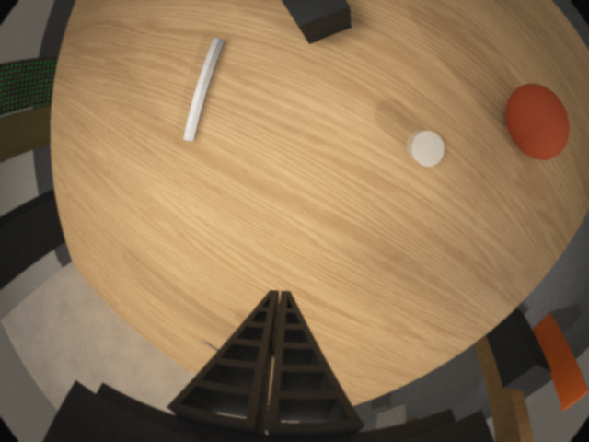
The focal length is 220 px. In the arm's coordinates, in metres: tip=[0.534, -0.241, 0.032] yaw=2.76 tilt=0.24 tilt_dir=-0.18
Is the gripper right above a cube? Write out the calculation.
Cube: at (319, 17)
Where the gripper would land: (310, 228)
Offset right in the image: about 0.006 m
Offset up in the image: about 0.137 m
Image right, in the arm's axes = (cos(yaw), sin(yaw)) = (cos(2.76), sin(2.76)) = (-0.928, 0.372)
Image up, in the arm's axes = (-sin(yaw), cos(yaw)) = (-0.372, -0.928)
Move = offset right * image right + offset up * image up = 0.006 * (-0.928, 0.372) + 0.137 * (-0.372, -0.928) = (-0.057, -0.125) m
Goal = tip + move = (0.534, -0.241) + (-0.057, -0.125) = (0.477, -0.366) m
Distance to move = sqrt((-0.057)^2 + (-0.125)^2) = 0.137 m
Lined up (within 0.02 m)? 0.137 >= 0.02, so no
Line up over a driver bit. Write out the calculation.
Driver bit: at (202, 87)
Where the gripper would land: (310, 228)
Offset right in the image: about -0.082 m
Offset up in the image: about 0.106 m
Image right, in the arm's axes = (cos(yaw), sin(yaw)) = (cos(2.76), sin(2.76)) = (-0.928, 0.372)
Image up, in the arm's axes = (-sin(yaw), cos(yaw)) = (-0.372, -0.928)
Move = offset right * image right + offset up * image up = -0.082 * (-0.928, 0.372) + 0.106 * (-0.372, -0.928) = (0.037, -0.129) m
Goal = tip + move = (0.534, -0.241) + (0.037, -0.129) = (0.571, -0.370) m
Distance to move = sqrt(0.037^2 + (-0.129)^2) = 0.134 m
Lined up to begin with (within 0.02 m)? 0.134 >= 0.02, so no
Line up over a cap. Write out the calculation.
Cap: at (425, 147)
Where the gripper would land: (310, 228)
Offset right in the image: about 0.069 m
Offset up in the image: about 0.070 m
Image right, in the arm's axes = (cos(yaw), sin(yaw)) = (cos(2.76), sin(2.76)) = (-0.928, 0.372)
Image up, in the arm's axes = (-sin(yaw), cos(yaw)) = (-0.372, -0.928)
Move = offset right * image right + offset up * image up = 0.069 * (-0.928, 0.372) + 0.070 * (-0.372, -0.928) = (-0.090, -0.039) m
Goal = tip + move = (0.534, -0.241) + (-0.090, -0.039) = (0.444, -0.280) m
Distance to move = sqrt((-0.090)^2 + (-0.039)^2) = 0.098 m
Lined up to begin with (within 0.02 m)? 0.098 >= 0.02, so no
